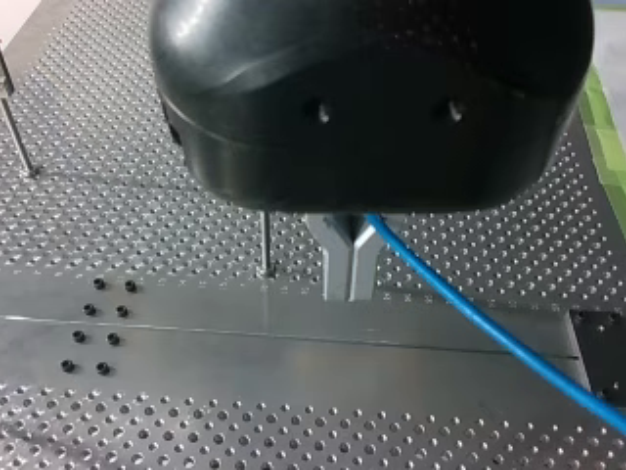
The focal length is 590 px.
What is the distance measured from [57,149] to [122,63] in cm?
19.7

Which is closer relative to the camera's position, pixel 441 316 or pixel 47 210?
pixel 441 316

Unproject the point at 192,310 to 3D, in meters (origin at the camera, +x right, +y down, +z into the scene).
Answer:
(-0.114, 0.071, 0.557)

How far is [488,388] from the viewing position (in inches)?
20.22

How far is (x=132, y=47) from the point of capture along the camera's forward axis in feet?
2.86

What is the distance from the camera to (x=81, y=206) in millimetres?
646

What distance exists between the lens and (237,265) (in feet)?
1.96

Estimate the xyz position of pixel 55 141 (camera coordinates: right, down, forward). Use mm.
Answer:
(-311, -112, 719)

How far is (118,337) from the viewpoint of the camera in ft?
1.74

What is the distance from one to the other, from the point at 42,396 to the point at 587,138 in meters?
0.69

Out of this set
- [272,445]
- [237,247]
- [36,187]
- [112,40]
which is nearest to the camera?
[272,445]

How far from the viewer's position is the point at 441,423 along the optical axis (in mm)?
488

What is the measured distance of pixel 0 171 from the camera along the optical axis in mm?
678

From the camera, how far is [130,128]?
74.3 centimetres

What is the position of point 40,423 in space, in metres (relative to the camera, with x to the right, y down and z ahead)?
(-0.219, 0.152, 0.472)

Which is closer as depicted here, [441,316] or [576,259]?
[441,316]

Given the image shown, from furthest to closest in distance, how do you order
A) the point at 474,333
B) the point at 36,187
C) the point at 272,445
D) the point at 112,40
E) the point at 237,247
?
the point at 112,40 → the point at 36,187 → the point at 237,247 → the point at 474,333 → the point at 272,445

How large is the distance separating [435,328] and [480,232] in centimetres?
14.1

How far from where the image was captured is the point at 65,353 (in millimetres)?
518

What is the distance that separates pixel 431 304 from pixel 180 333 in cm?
23.8

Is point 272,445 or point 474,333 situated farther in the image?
point 474,333

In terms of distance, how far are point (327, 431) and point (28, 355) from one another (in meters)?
0.27

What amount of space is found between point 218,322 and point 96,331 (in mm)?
109
